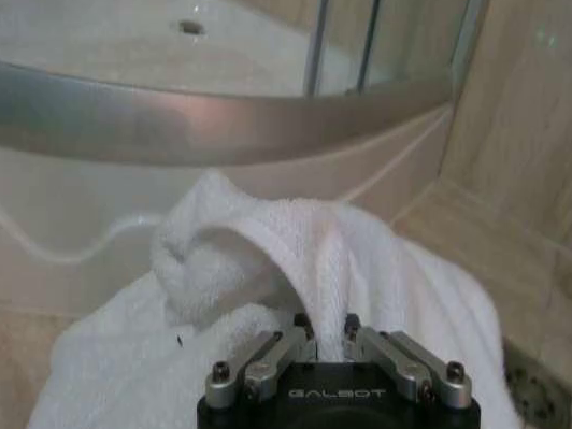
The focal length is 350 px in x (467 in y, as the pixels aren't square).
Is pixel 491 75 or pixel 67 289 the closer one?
pixel 67 289

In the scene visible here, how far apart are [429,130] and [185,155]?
46.3cm

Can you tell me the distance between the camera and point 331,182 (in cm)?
41.7

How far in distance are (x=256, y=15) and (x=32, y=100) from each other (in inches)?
26.86

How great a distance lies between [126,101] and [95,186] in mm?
66

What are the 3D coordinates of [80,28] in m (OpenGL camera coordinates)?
(-0.431, 0.293, -0.760)

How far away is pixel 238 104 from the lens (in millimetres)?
337

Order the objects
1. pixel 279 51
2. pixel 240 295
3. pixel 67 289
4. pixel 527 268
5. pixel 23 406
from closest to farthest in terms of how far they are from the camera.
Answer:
pixel 240 295 < pixel 23 406 < pixel 67 289 < pixel 527 268 < pixel 279 51

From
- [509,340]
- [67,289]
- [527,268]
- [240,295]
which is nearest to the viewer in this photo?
[240,295]

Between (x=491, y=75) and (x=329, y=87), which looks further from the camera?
(x=491, y=75)

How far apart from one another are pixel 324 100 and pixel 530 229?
49.2 centimetres

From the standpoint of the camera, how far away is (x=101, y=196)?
0.325 metres

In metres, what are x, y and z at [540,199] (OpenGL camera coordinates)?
(0.459, 0.020, -0.604)

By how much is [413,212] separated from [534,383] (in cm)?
28.4

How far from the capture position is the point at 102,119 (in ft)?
0.988

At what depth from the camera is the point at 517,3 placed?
0.565 meters

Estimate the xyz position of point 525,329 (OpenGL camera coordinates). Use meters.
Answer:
(0.318, -0.115, -0.447)

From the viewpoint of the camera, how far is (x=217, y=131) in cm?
33.1

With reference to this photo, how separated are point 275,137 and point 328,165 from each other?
0.258ft

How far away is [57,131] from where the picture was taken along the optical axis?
301 mm

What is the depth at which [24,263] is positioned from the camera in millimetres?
338

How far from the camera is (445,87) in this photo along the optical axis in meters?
0.635

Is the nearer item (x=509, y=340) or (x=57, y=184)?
(x=57, y=184)
